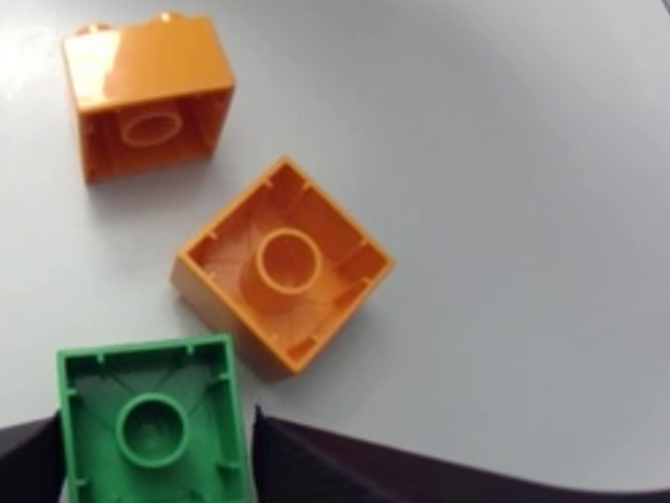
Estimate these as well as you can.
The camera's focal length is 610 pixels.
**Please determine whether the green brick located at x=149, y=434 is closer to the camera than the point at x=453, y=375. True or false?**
True

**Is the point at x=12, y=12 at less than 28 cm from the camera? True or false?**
True

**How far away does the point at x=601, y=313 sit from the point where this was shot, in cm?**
About 16.9 cm

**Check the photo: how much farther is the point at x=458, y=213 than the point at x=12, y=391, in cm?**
About 5.1 cm

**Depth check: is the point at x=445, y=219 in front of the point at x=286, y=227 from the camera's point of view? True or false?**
False

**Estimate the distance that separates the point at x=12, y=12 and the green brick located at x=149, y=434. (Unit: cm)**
About 11.7 cm

